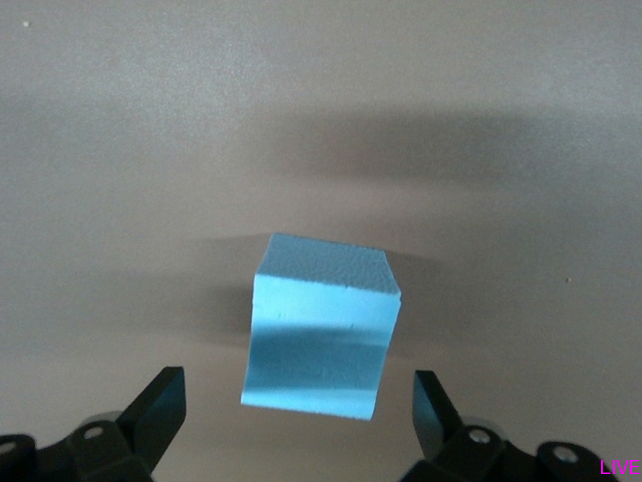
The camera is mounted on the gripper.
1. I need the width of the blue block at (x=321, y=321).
5.4cm
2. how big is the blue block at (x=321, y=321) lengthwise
7.8cm
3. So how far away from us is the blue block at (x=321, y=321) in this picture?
14.8cm
